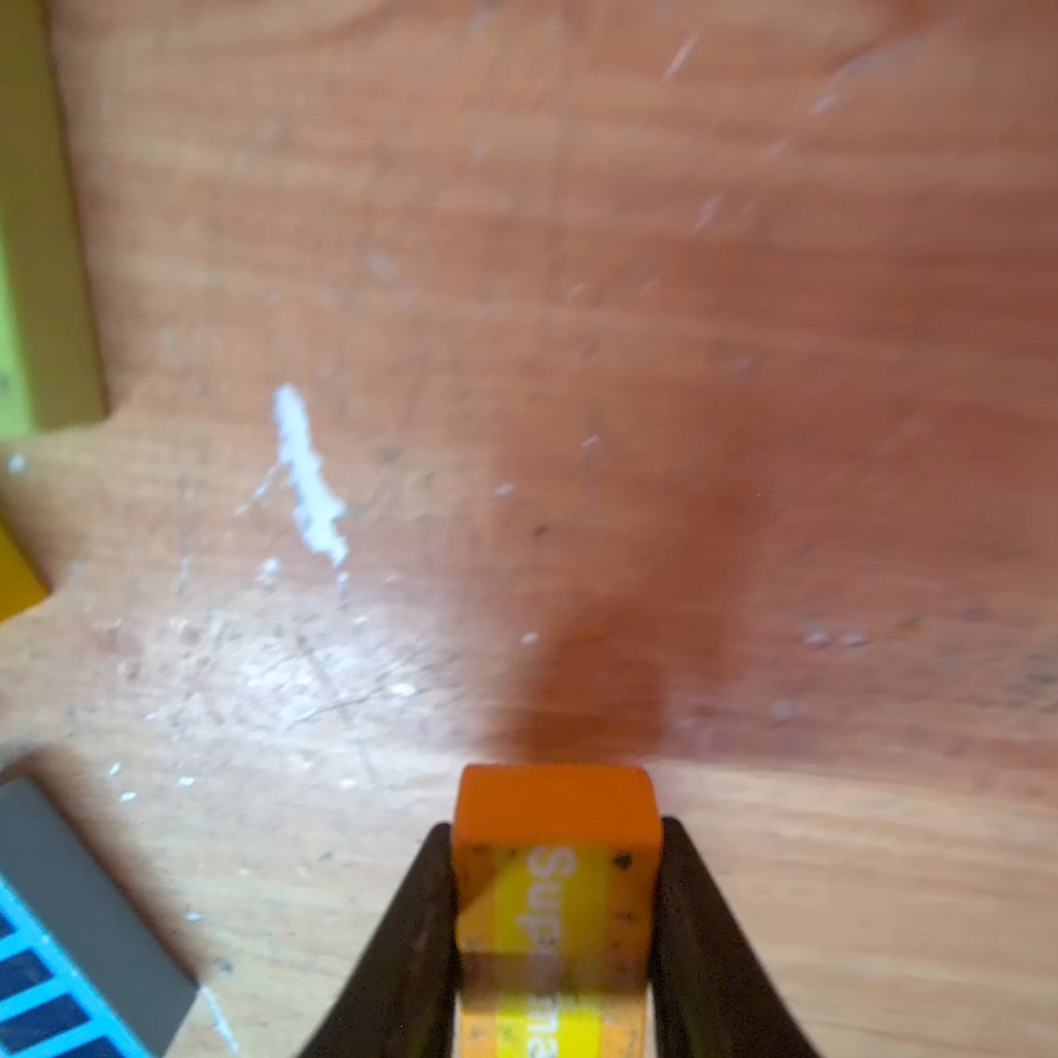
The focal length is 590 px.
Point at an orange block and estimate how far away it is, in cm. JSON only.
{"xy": [555, 828], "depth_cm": 7.7}
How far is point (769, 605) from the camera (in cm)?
10.6
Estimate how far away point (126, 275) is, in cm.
9.5
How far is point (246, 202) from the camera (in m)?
0.092
